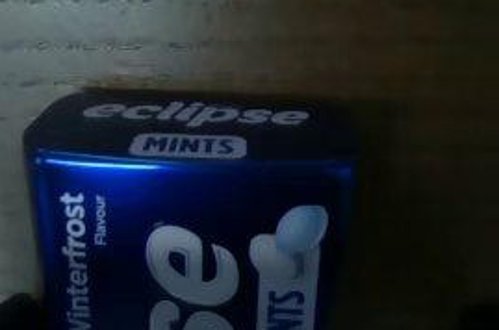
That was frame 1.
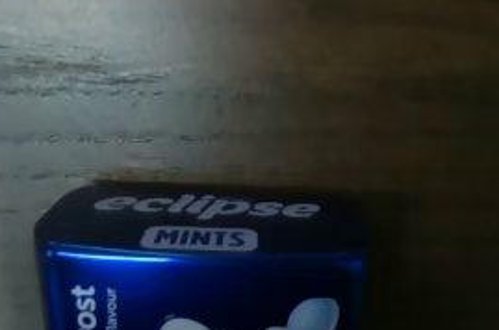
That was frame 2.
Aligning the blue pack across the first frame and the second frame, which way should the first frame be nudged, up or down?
down
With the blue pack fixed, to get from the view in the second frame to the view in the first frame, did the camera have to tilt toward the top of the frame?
no
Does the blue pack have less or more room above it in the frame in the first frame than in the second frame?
less
